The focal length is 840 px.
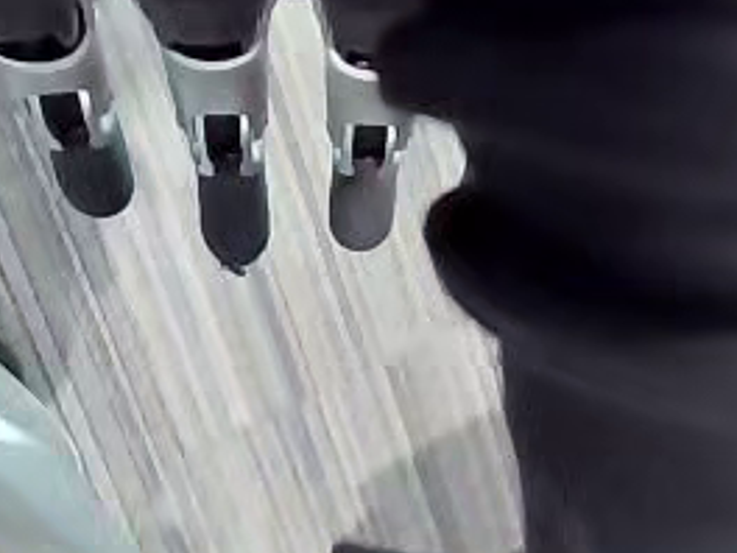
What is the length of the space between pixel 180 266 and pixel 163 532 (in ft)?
0.639

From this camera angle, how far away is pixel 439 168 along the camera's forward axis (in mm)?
740

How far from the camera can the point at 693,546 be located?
6.6 cm

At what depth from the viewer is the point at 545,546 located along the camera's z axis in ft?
0.259

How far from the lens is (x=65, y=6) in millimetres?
109

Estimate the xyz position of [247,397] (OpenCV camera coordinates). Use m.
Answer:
(-0.093, 0.096, 0.640)

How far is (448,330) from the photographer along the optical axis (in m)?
0.747

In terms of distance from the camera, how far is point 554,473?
0.240 ft

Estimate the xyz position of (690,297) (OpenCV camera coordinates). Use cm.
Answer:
(2.2, 0.2, 5.8)

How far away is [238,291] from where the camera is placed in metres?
0.641

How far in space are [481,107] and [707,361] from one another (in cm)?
2.3

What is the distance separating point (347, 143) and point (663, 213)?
121mm

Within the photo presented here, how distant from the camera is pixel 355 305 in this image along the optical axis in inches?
27.39

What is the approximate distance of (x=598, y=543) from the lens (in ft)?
0.235

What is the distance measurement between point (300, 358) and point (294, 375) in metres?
0.014

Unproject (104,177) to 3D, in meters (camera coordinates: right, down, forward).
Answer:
(-0.053, -0.019, 0.170)

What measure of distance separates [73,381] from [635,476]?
554 mm

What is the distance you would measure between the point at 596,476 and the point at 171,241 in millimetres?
570
